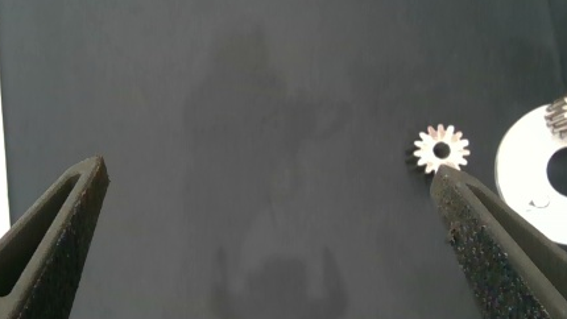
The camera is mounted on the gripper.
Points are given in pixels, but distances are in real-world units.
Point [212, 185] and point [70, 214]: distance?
35.3 cm.
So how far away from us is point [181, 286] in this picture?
42.5 cm.
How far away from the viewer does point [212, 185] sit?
44.4 cm.
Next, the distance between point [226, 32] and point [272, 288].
27.8 cm.
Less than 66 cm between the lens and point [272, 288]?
Yep.
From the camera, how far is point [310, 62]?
46.8 cm.
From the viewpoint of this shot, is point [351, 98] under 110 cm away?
Yep.
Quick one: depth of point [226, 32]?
47.4 cm.
